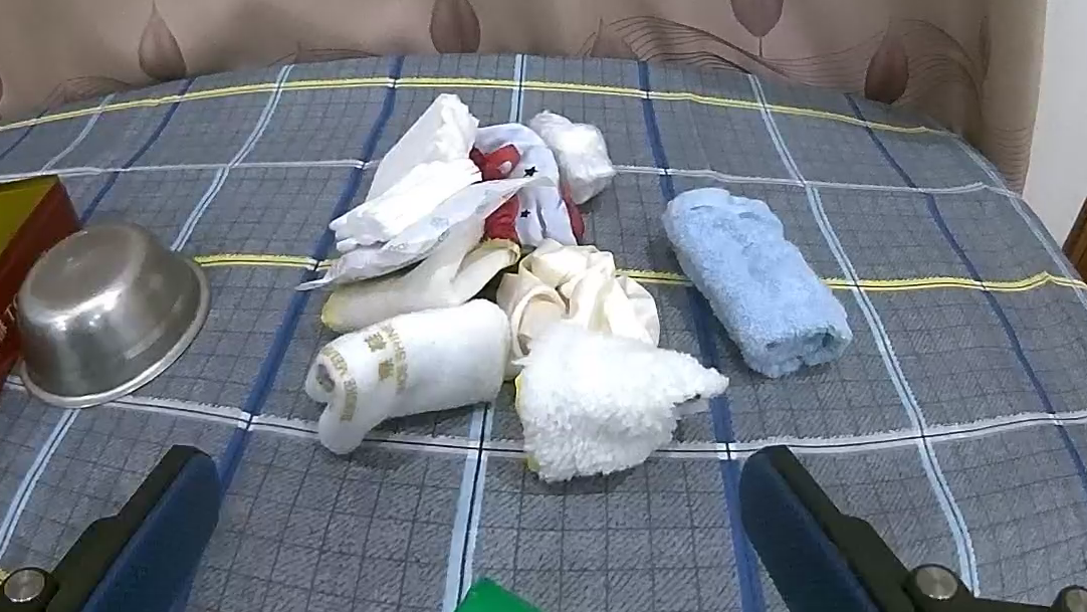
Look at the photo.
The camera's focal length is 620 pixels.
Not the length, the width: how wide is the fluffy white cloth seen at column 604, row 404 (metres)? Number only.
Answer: 0.060
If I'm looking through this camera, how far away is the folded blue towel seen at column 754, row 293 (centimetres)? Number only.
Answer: 26.7
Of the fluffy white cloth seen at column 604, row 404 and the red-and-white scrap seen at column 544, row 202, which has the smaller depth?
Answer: fluffy white cloth
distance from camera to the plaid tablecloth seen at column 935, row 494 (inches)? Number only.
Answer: 8.2
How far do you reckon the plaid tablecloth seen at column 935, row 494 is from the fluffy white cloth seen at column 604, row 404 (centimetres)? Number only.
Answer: 16.9
